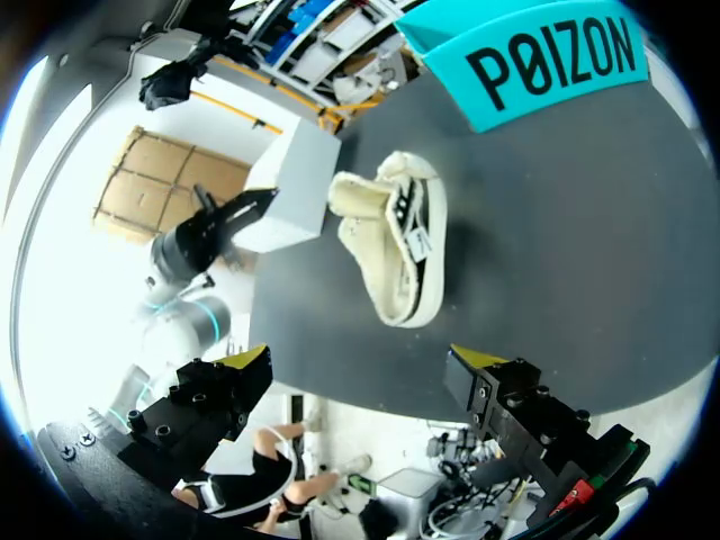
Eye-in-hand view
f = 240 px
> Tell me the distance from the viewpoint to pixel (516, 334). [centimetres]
20.4 centimetres or so.
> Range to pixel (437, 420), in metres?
Its depth is about 0.237 metres.
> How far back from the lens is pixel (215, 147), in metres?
1.486 metres, roughly.
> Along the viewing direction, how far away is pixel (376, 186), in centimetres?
The depth is 25.5 centimetres.
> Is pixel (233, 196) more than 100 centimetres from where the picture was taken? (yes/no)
Yes
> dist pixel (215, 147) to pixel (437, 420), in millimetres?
The distance is about 2113 millimetres.
